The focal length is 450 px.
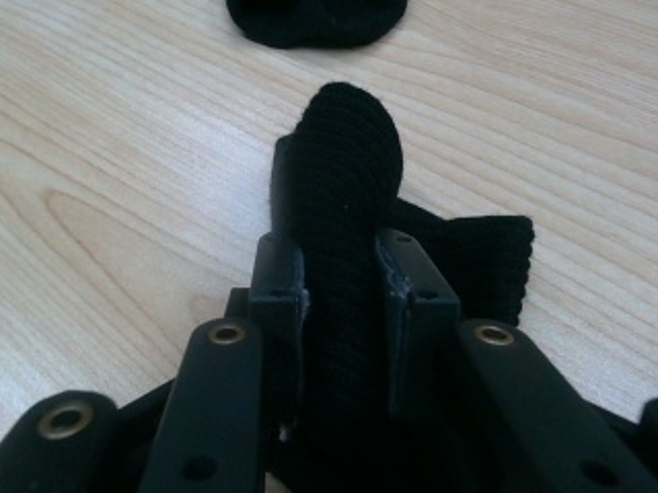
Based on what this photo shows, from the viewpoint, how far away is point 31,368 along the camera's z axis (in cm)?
10.3

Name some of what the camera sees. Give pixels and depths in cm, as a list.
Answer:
- black knitted sock [348, 194]: 9.8 cm
- worktop [40, 185]: 12.9 cm

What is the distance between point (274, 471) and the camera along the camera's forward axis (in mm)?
79

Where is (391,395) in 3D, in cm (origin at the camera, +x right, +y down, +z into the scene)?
(1.1, 2.6, 8.0)

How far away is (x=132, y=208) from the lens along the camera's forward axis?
127 millimetres

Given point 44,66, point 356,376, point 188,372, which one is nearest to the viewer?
point 188,372

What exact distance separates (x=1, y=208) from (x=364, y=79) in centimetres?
12.5

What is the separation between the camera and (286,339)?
7.5 centimetres

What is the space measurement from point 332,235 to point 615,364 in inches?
3.13

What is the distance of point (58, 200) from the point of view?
127 millimetres

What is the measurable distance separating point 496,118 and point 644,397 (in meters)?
0.09

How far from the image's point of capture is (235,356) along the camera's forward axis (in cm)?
6.4

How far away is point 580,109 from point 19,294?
183 mm

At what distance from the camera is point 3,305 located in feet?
0.36

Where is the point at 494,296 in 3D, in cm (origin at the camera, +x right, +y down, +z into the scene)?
(3.4, 1.1, 9.6)

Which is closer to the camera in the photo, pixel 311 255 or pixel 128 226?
pixel 311 255

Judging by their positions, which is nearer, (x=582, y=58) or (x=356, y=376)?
(x=356, y=376)

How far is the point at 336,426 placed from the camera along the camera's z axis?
0.260ft
